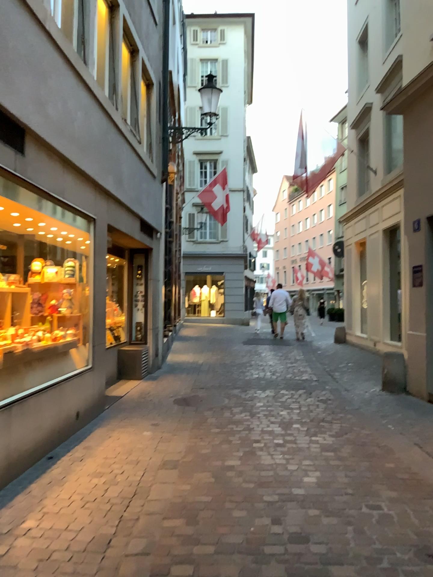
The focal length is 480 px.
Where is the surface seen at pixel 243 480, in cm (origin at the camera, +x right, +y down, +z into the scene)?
(20, 143, 350)

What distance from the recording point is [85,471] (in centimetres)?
364

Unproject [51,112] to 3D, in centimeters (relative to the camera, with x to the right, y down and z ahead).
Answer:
(-134, -139, 397)

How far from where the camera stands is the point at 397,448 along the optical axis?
428 centimetres

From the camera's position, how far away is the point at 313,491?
130 inches

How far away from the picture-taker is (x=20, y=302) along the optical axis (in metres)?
4.43

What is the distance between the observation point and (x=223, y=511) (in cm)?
300

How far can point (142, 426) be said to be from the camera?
16.2 feet

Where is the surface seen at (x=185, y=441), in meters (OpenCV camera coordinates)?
(-0.28, 1.46, 4.42)

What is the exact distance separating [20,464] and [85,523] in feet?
3.32

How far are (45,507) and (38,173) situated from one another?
2408 mm

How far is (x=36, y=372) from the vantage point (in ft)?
13.2

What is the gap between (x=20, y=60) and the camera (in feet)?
11.2

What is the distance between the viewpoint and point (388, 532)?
275 cm

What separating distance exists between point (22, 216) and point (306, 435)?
10.9ft

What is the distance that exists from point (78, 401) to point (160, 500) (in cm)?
208
